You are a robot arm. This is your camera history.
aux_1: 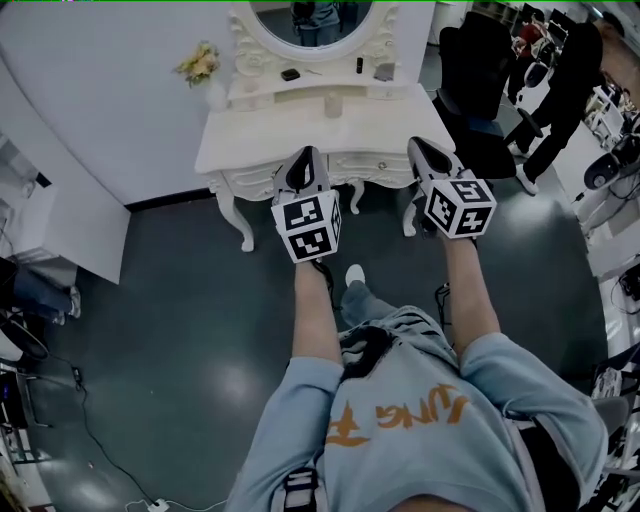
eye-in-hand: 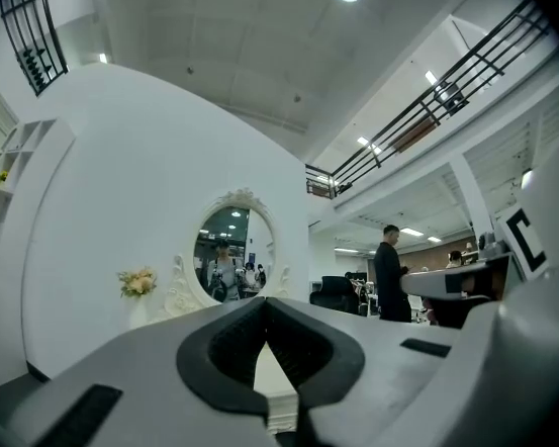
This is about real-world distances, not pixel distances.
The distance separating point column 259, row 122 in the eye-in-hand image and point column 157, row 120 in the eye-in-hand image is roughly 4.4 metres.
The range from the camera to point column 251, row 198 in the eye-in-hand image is 0.9 metres.
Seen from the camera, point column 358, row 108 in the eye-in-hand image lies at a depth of 3.5 metres.
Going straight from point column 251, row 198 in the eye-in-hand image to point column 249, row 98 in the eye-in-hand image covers 4.6 metres.
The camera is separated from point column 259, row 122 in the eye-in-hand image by 4.4 metres.
